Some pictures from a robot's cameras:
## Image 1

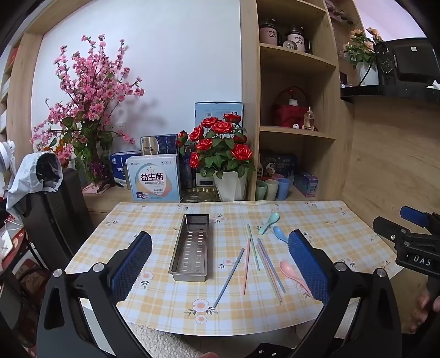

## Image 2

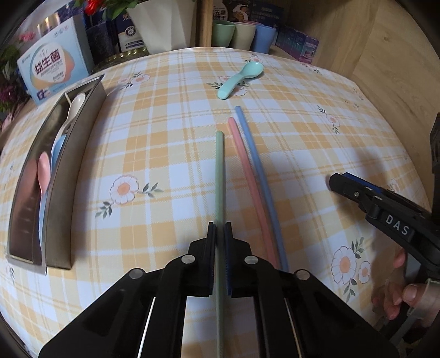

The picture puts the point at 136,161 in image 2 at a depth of 0.16 m.
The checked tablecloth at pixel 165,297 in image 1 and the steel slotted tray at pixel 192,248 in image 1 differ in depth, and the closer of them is the checked tablecloth.
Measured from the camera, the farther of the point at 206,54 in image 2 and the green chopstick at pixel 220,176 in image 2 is the point at 206,54 in image 2.
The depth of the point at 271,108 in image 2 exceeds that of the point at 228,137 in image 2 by 0.04 m.
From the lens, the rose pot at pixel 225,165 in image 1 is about 0.69 m away.
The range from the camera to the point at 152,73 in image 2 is 0.26 m.
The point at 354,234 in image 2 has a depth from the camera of 0.14 m.
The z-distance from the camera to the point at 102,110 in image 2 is 0.20 m.
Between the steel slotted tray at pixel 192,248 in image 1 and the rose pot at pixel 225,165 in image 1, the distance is 0.35 m.
